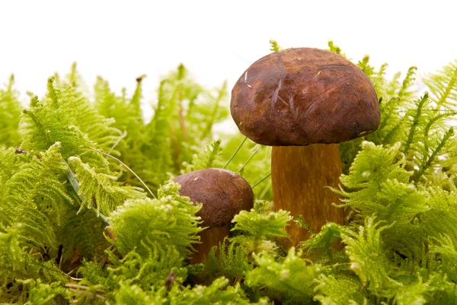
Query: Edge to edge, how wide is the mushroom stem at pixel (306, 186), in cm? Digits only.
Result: 2.3
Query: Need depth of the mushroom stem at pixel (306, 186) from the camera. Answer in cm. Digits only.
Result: 24.7
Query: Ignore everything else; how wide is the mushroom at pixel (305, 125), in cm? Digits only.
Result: 4.5
